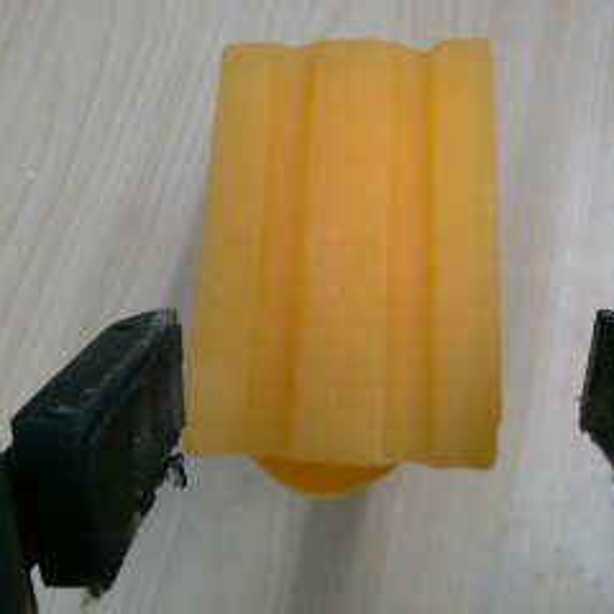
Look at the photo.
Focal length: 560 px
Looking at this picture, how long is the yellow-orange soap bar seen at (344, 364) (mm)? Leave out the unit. 104
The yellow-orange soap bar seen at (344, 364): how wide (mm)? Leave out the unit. 68
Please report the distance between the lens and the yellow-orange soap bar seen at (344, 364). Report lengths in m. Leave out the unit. 0.122
